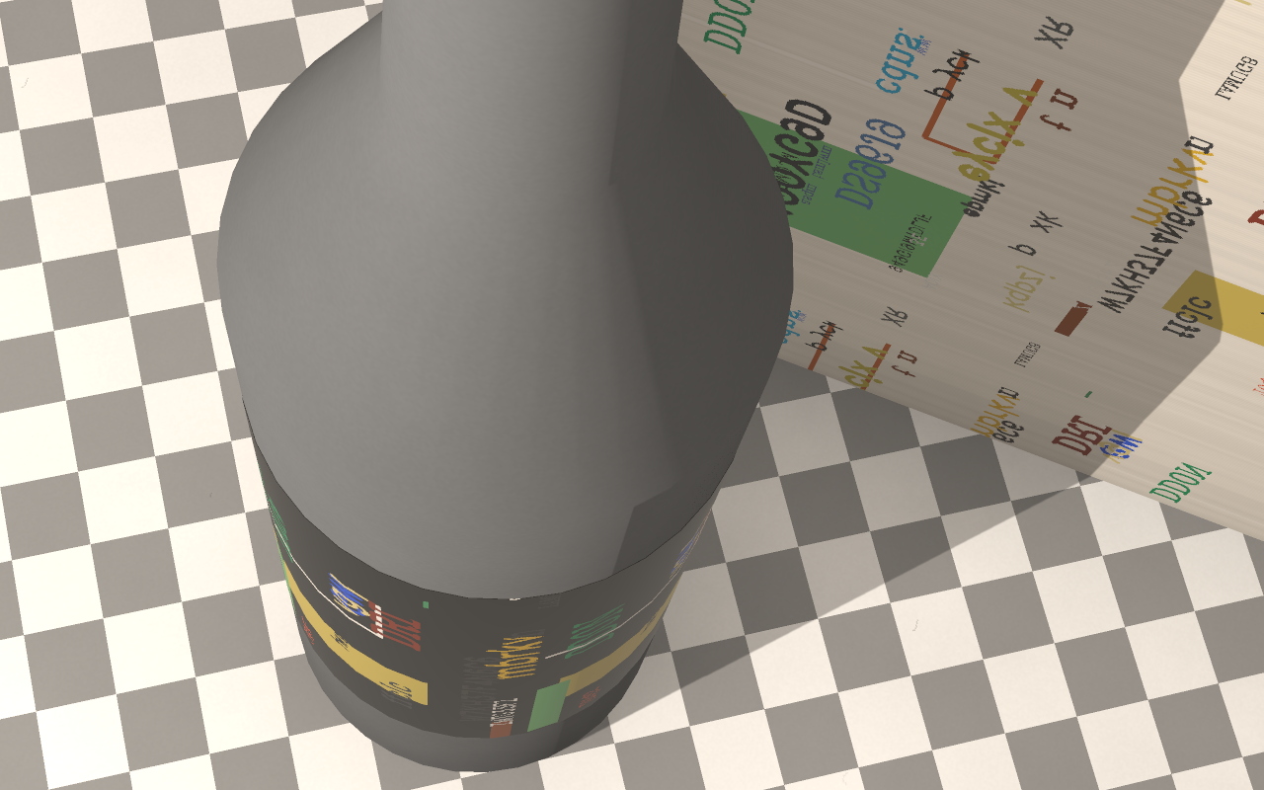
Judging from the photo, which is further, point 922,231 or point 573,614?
point 922,231

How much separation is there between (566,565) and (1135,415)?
0.19 metres

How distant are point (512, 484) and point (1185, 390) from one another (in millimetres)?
201

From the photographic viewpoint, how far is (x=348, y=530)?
29.9 centimetres

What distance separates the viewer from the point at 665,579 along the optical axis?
348 mm

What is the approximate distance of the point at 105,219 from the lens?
1.587 ft

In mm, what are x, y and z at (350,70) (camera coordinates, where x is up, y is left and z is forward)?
(37, 32, 250)

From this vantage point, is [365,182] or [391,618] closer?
[365,182]

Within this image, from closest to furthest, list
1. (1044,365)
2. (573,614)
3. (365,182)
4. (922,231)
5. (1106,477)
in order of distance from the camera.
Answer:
1. (365,182)
2. (573,614)
3. (922,231)
4. (1044,365)
5. (1106,477)

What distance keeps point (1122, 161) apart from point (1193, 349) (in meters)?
0.07

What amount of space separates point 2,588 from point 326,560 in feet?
0.51

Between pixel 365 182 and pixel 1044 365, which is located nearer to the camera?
pixel 365 182

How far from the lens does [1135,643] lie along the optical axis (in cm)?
47.3

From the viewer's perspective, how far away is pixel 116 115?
492mm

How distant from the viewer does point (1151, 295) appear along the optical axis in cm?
39.7

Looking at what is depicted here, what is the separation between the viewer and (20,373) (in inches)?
18.52

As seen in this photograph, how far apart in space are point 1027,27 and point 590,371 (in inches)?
4.47

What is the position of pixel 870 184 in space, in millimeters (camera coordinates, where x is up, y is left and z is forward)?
(38, -43, 397)

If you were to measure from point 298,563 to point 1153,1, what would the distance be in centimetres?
15.8

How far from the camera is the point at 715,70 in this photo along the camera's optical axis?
1.246 feet

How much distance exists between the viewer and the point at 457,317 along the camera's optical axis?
249 mm

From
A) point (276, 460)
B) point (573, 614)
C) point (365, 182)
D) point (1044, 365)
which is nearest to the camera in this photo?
point (365, 182)

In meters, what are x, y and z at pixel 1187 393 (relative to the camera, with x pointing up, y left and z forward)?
(0.000, -0.109, 0.429)
